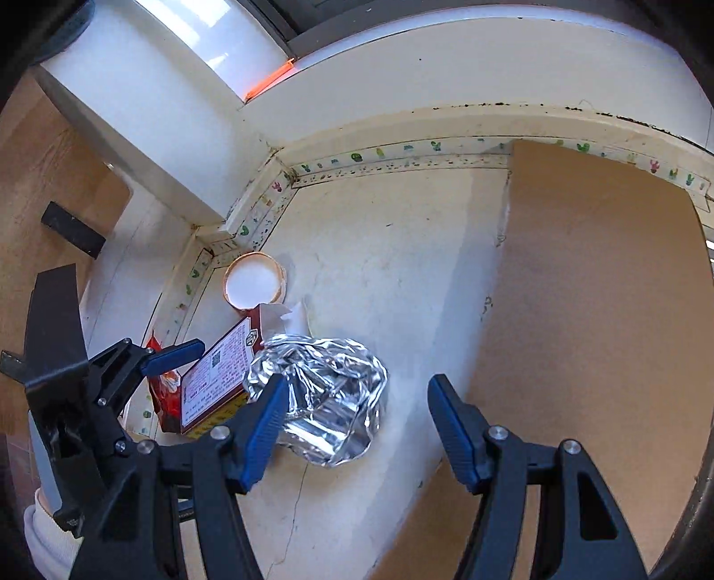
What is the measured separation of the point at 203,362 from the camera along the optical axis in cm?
18.9

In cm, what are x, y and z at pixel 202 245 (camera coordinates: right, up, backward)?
(-19.4, 7.6, -29.7)

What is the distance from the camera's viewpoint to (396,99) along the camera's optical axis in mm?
170

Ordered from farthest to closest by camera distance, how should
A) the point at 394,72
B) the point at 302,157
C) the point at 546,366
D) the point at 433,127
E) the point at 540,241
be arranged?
the point at 302,157 > the point at 433,127 > the point at 394,72 > the point at 540,241 > the point at 546,366

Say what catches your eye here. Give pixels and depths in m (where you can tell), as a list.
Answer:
- crumpled silver foil wad (325,401): 0.121 m
- brown cardboard sheet (602,312)

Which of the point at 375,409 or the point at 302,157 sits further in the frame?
the point at 302,157

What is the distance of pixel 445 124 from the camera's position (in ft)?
0.561

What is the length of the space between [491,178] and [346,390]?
0.173m

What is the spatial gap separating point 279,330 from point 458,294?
4.48 inches

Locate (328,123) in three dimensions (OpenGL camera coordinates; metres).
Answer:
(-0.028, 0.171, -0.214)

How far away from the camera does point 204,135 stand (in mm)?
198

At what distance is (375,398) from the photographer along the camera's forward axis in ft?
0.413

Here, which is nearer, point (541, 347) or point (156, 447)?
point (156, 447)

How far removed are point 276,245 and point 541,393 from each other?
0.242m

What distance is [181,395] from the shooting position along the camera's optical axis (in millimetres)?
192

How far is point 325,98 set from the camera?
0.612 ft

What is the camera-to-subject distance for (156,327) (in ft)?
0.850

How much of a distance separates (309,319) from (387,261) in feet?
0.223
